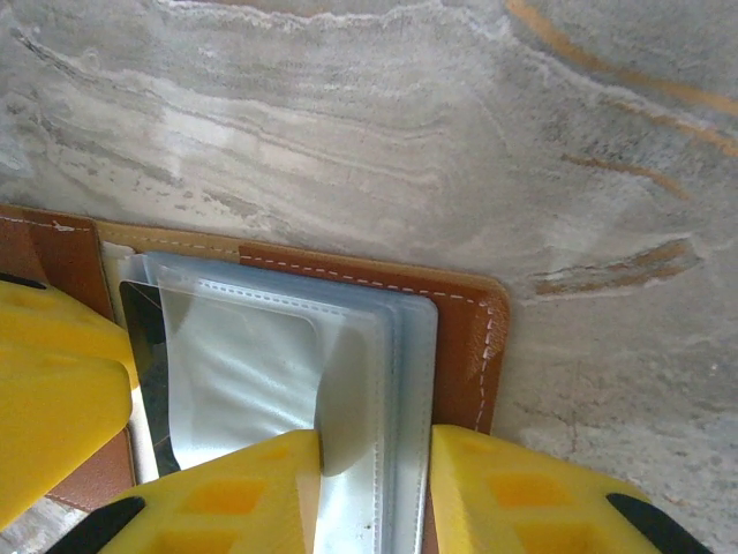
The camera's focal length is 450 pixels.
[request] Check whether point [390, 463] lies at a greater depth than point [87, 167]. Answer yes or no.
[reply] No.
[request] Would you say point [534, 503] lies more than 4 centimetres from where the camera is? Answer yes or no.
[reply] Yes.
[request] what depth is point [200, 46] at
Answer in a sentence.
[reply] It's about 8.8 centimetres away.
[request] Tell me the distance from the viewpoint to point [135, 195]. Tell me briefly.
[reply] About 10.8 centimetres.
[request] Does point [118, 366] lie farther from the camera than point [286, 492]? Answer yes or no.
[reply] Yes.
